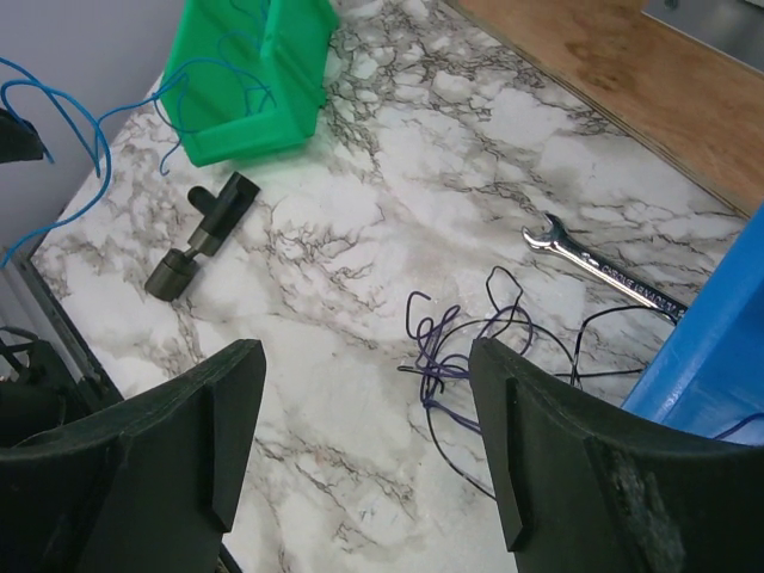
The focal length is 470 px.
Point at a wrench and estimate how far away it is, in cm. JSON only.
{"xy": [555, 241], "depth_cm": 28.2}
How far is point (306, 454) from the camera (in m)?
0.313
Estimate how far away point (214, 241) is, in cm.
40.2
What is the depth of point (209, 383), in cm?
10.3
